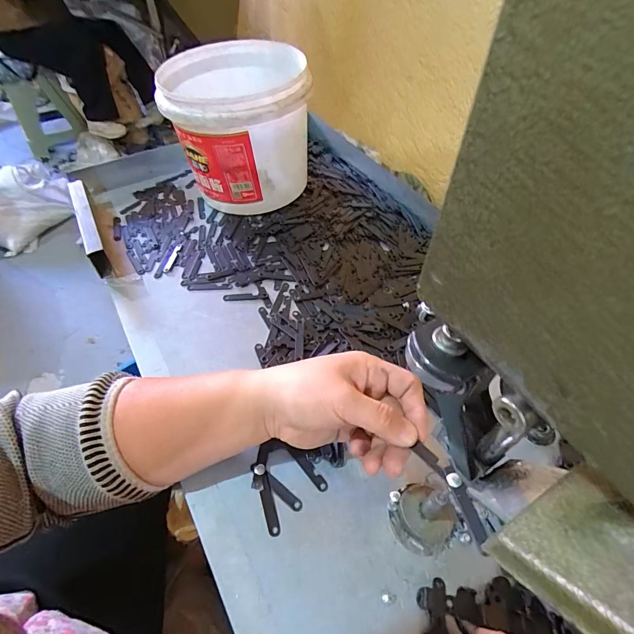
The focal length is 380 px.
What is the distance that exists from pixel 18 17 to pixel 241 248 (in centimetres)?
234.1

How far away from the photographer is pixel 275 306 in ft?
1.40

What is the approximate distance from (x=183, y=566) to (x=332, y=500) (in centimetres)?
34.9

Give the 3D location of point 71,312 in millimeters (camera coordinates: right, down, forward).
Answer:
(-1011, -19, 1554)

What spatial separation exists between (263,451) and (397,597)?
0.14m

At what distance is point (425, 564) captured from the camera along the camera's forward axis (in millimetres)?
270

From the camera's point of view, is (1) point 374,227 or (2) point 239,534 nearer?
(2) point 239,534

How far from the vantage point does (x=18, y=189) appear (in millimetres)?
1681

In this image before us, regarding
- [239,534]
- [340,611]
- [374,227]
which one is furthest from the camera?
[374,227]

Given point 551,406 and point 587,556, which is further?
point 587,556

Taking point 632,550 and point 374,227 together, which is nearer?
point 632,550

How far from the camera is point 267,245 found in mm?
486

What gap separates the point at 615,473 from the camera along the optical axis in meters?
0.08

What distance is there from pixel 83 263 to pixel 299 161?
1.50 m

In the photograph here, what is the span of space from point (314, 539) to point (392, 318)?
0.730ft

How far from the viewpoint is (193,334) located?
0.41 m

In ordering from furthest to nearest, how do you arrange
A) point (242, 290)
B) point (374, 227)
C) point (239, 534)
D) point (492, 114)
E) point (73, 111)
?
1. point (73, 111)
2. point (374, 227)
3. point (242, 290)
4. point (239, 534)
5. point (492, 114)

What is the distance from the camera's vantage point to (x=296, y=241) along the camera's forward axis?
0.49 metres

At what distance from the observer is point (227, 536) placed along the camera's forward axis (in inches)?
11.16

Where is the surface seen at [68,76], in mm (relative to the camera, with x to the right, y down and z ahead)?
(-1254, -1215, 1904)

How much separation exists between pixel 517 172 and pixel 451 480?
212 millimetres

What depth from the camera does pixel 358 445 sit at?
0.27m

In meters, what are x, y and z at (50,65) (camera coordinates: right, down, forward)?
(-1.340, -1.267, 1.897)
